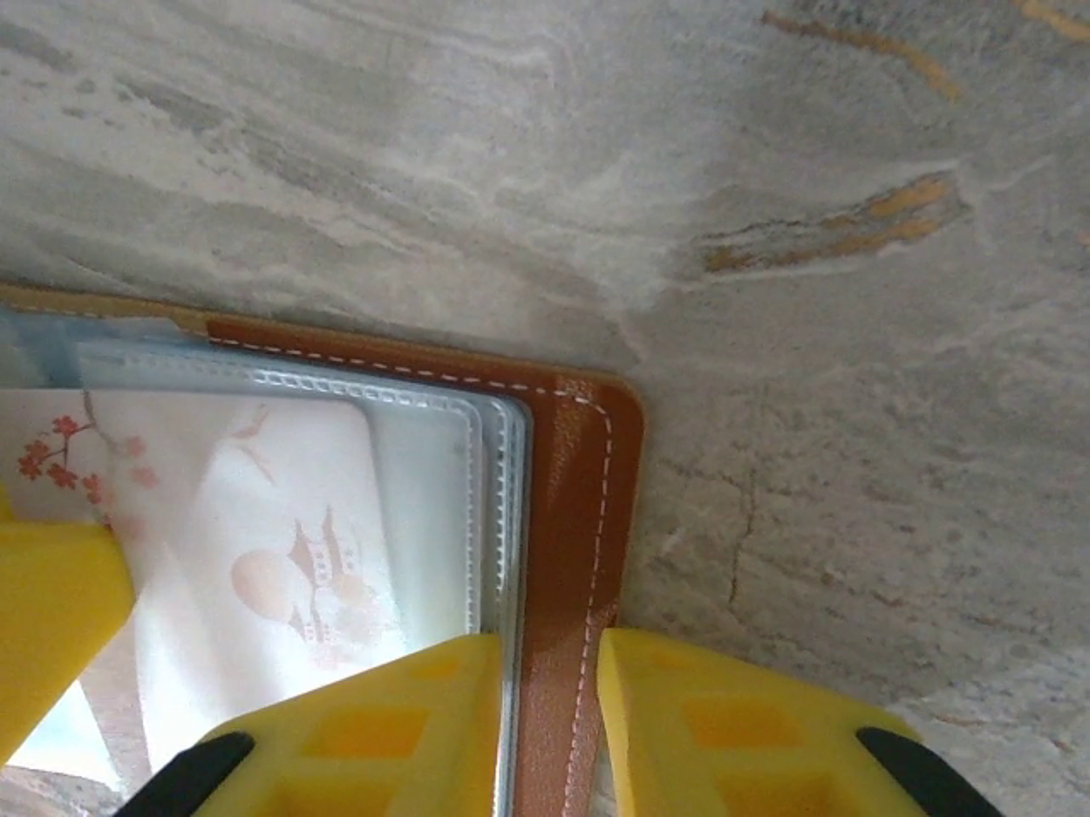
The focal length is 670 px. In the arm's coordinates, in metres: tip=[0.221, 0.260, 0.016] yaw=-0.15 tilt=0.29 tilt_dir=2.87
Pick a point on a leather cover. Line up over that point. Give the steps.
Leather cover: pixel (588, 416)
Where the gripper would land: (555, 660)
Offset right in the picture ≈ 0.003 m
Offset up in the picture ≈ 0.038 m
Picture right, in the arm's axes = (cos(yaw), sin(yaw)) = (cos(-0.15), sin(-0.15)) = (0.989, -0.149)
Picture up, in the arm's axes = (-sin(yaw), cos(yaw)) = (0.149, 0.989)
Move = offset right · picture right + offset up · picture up = 0.003 · (0.989, -0.149) + 0.038 · (0.149, 0.989) = (0.009, 0.037) m
New position = tip + move = (0.221, 0.260) + (0.009, 0.037) = (0.230, 0.297) m
Length of the move = √(0.009² + 0.037²) = 0.038 m
Lined up to begin with (within 0.02 m)? 0.038 ≥ 0.02, so no
